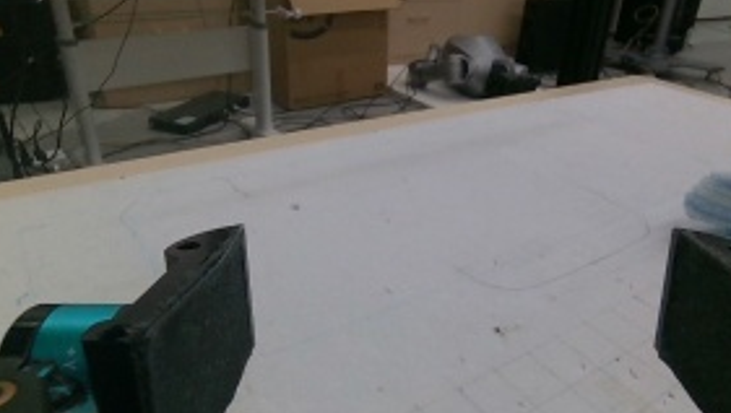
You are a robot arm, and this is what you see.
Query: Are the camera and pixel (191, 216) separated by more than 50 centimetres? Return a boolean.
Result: False
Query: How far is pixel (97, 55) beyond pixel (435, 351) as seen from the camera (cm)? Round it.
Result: 151
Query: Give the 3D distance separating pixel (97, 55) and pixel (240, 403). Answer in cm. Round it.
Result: 178
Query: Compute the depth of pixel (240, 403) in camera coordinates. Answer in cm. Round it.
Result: 21
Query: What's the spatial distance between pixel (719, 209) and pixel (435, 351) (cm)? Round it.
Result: 20
